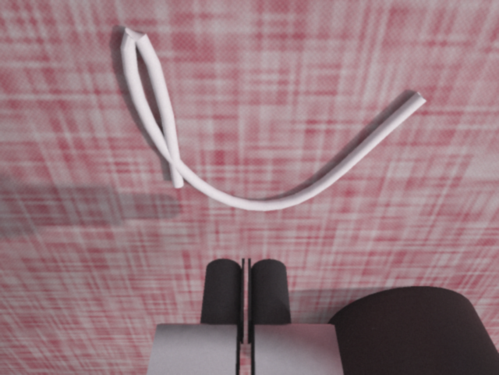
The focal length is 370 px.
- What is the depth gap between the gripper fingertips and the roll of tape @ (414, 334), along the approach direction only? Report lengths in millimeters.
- About 8 millimeters.
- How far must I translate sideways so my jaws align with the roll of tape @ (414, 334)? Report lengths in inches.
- Right 3.3 inches.
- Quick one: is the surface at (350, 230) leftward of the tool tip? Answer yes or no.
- No.
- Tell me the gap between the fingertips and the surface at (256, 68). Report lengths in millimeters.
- About 71 millimeters.
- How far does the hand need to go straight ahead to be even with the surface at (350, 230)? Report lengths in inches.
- About 1.4 inches.
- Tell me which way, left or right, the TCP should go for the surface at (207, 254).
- Left.
